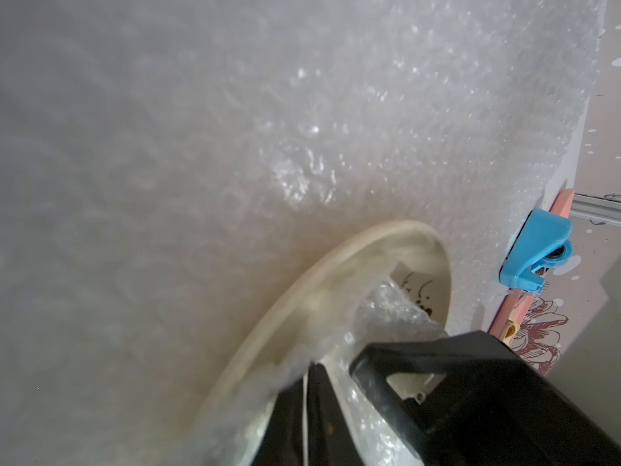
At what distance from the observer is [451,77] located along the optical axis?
3.83 inches

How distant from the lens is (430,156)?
0.351 feet

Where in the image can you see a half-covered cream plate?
[336, 262]

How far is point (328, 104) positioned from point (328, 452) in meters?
0.08

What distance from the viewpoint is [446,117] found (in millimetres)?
105

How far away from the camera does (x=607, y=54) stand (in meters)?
0.34

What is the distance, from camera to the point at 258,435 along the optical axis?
83 millimetres

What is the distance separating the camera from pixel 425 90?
89 millimetres

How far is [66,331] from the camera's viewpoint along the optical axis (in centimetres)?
4.7

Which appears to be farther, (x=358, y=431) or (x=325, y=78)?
(x=358, y=431)

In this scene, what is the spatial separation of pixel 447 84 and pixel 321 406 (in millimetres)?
111

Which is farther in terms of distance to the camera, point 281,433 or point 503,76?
point 503,76

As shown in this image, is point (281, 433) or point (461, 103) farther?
point (461, 103)

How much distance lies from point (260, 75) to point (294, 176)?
0.02 meters

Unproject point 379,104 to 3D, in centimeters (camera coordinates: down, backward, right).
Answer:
(-3.5, -7.6, 2.0)

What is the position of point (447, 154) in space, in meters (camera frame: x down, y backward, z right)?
(-0.033, -0.117, 0.061)

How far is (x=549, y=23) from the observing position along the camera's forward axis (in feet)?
0.47

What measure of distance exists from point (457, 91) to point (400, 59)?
1.71 inches
